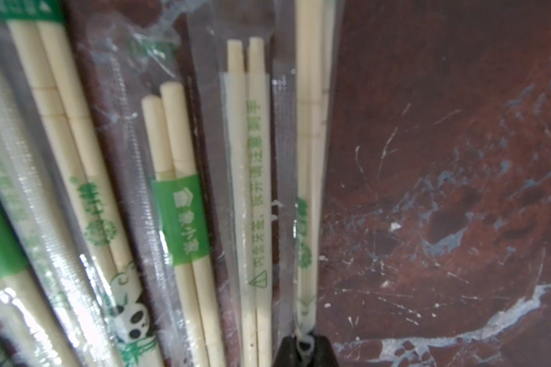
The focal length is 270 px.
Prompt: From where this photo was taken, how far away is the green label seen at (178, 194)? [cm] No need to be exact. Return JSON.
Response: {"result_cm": 8}

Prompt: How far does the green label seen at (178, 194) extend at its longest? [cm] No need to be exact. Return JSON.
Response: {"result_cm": 3}

